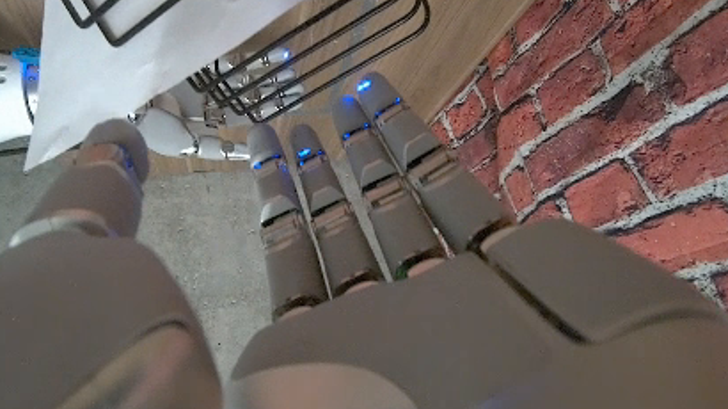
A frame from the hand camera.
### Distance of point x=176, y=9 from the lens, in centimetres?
Approximately 17.9 cm.

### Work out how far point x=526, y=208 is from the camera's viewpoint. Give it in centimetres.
Roughly 64.4 cm.

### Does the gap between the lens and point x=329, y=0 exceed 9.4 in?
Yes

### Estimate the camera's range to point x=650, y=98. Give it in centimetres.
About 45.8 cm.

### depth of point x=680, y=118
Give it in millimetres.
The depth is 437 mm.

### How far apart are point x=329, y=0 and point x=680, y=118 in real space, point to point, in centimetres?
roughly 41.1 cm

